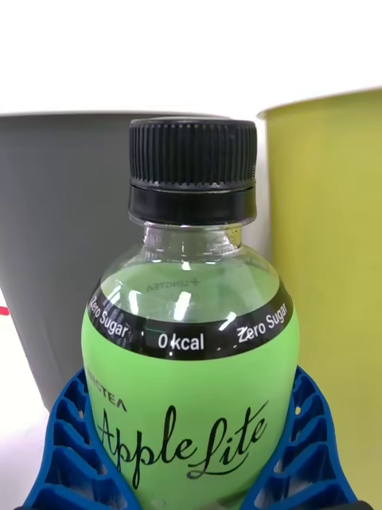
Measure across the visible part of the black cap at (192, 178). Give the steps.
Real span ≈ 2.4 cm
Edge pixels: (192, 225), (193, 117)
Span in pixels = √((193 − 192)² + (225 − 117)²) = 108 px
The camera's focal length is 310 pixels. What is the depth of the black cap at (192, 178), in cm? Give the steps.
Distance = focal length × real span ÷ span in pixels = 310 × 2.4 ÷ 108 = 6.9 cm
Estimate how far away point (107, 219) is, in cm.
16.6
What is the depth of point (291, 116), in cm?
14.7
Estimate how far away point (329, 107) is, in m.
0.12
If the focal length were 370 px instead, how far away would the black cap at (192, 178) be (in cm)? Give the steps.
Distance = focal length × real span ÷ span in pixels = 370 × 2.4 ÷ 108 = 8.2 cm
